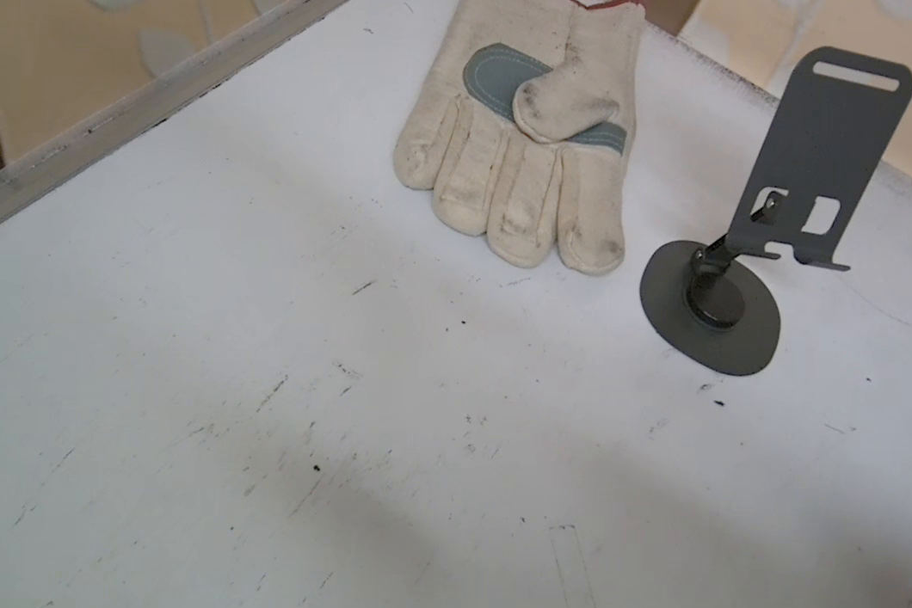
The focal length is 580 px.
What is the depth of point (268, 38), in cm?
42.0
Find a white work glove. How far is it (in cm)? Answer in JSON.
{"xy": [515, 190], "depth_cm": 31.3}
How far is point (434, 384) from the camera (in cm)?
26.9
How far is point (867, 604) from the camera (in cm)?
26.0
